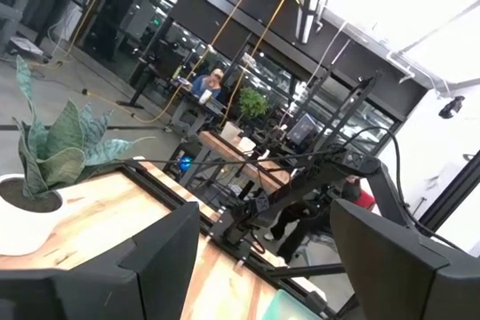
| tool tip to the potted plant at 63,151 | 12.3 in |
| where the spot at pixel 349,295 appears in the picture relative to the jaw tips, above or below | below |
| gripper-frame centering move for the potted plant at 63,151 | 8.5 in to the left, then 1.8 in down |
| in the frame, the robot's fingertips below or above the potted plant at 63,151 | below |
